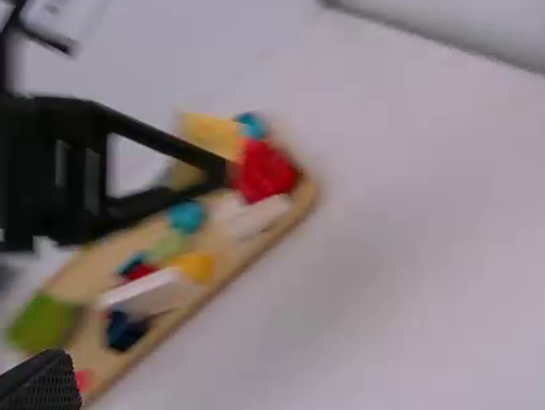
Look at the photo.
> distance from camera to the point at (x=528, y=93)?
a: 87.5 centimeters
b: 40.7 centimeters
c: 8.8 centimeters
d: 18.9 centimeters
b
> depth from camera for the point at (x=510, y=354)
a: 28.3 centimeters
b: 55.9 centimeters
a
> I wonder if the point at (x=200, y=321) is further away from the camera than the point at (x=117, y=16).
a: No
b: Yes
a
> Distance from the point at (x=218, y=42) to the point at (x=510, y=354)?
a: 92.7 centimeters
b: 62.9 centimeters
b
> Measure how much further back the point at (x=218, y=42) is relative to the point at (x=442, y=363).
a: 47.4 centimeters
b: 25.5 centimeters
a
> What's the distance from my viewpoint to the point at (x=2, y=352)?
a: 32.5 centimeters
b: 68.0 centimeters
b
